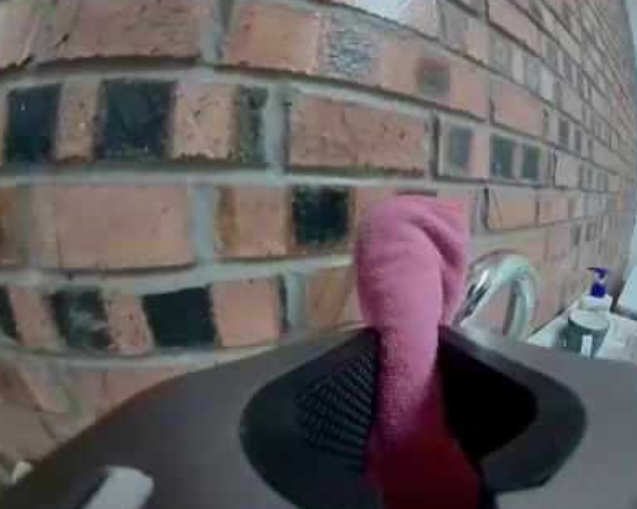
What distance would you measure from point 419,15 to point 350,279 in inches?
8.95

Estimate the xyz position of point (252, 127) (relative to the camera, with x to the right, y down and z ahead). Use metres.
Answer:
(-0.044, -0.074, 0.142)

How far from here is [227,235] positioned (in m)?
0.159

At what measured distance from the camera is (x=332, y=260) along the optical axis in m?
0.183

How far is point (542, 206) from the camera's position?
246 mm

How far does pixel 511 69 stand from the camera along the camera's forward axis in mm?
169

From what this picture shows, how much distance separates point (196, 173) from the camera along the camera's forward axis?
143 millimetres

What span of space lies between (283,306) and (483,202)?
211 mm

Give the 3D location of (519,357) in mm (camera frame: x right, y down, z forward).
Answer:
(58, 35, 58)

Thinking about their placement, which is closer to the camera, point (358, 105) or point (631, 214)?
point (358, 105)

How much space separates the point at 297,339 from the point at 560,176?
421 millimetres

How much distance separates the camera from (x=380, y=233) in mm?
104

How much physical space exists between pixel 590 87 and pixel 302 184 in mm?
596

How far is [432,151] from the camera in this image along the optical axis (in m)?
0.177

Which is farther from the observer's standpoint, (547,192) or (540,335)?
(540,335)

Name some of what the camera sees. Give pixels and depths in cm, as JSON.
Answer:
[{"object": "cloth", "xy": [409, 273], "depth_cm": 9.5}]

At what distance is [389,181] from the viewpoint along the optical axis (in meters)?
0.176

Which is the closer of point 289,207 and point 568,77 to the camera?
point 289,207
